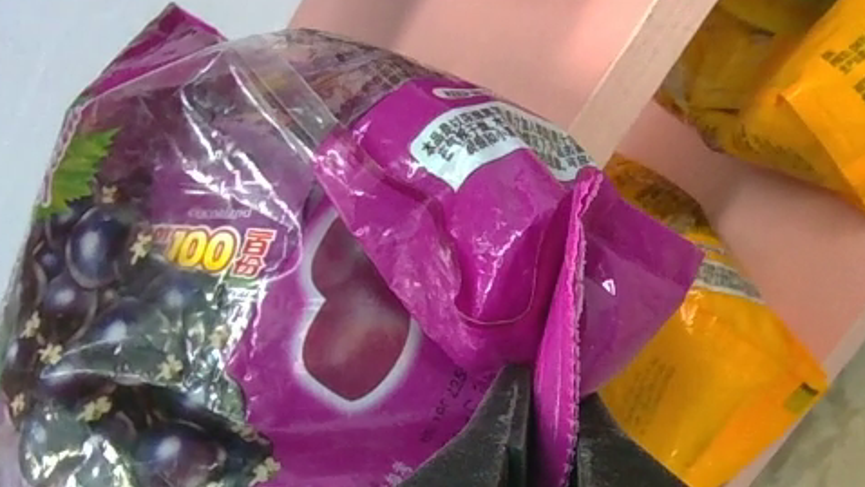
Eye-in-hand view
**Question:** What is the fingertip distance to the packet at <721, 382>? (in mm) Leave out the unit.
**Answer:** 138

